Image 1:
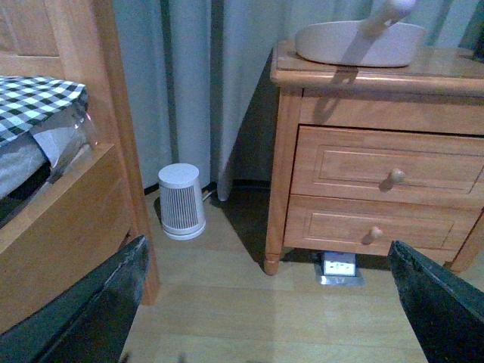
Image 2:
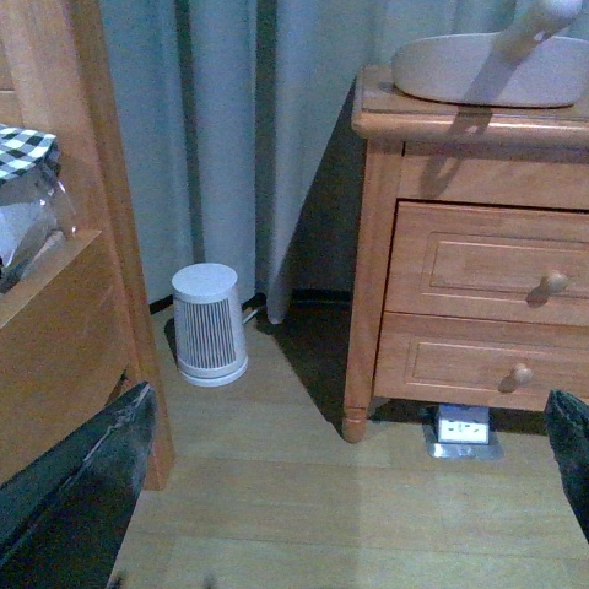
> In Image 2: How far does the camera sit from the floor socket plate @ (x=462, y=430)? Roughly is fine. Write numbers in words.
seventy-four centimetres
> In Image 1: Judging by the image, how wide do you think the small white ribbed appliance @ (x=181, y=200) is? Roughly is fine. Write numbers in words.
twelve centimetres
